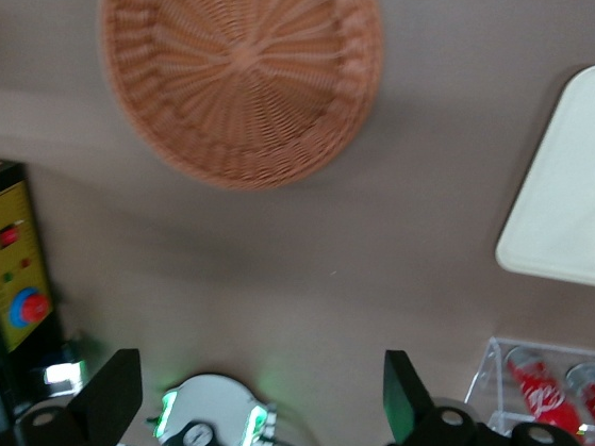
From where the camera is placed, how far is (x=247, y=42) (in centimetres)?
45.9

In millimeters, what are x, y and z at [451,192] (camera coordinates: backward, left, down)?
(-523, -196, -39)

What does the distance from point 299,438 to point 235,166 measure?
0.559 meters

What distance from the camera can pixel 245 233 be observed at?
585mm

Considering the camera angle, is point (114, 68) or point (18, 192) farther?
point (18, 192)

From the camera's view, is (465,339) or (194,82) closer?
(194,82)

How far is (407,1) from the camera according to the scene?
43.2 cm

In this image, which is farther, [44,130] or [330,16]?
[44,130]

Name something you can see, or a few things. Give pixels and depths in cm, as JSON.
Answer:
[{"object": "basket", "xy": [242, 59], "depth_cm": 46.8}, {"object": "tray", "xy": [581, 176], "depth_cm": 49.4}]

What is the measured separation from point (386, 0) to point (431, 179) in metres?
0.212

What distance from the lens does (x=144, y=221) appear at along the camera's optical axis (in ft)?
1.952

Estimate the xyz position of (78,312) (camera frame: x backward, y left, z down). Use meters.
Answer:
(-0.693, 0.371, 0.151)

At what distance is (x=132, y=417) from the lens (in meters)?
0.139

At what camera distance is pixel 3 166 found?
549mm

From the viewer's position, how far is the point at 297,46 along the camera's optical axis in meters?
0.456

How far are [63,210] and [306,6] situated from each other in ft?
1.449

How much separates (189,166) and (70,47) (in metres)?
0.204

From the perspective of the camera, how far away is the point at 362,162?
1.699 ft
